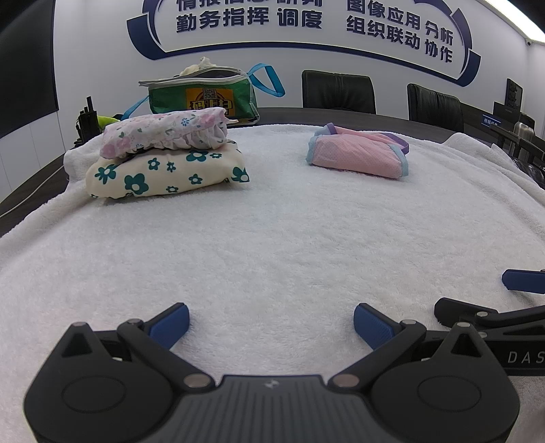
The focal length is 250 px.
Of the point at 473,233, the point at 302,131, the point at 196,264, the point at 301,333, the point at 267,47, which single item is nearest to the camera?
the point at 301,333

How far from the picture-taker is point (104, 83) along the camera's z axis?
5.983ft

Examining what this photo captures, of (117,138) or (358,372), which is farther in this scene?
(117,138)

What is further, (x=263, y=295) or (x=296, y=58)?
(x=296, y=58)

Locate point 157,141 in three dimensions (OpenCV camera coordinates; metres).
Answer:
(-0.127, -0.116, 0.244)

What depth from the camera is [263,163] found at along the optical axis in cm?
35.6

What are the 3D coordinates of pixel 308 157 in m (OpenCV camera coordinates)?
(0.051, -0.126, 0.339)

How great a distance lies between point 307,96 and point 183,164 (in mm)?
1437

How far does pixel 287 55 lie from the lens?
1.912 metres

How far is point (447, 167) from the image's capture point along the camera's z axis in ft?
1.308

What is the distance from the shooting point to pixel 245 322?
0.494 ft

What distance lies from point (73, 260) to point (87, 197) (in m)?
0.133

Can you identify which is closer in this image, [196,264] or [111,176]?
[196,264]

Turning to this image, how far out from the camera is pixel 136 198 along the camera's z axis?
28.0cm

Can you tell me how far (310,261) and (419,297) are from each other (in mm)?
89

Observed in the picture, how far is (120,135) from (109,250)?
0.135 meters

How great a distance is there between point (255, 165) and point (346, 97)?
141.7 cm

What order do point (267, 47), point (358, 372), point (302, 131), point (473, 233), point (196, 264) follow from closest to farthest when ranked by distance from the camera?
point (358, 372) < point (196, 264) < point (473, 233) < point (302, 131) < point (267, 47)

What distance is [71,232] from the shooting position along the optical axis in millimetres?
226

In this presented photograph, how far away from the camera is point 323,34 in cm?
177.1

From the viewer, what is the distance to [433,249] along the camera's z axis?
20.4 cm

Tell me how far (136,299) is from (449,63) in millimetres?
3481

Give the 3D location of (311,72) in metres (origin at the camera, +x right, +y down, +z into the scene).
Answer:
(0.253, -1.116, 1.332)
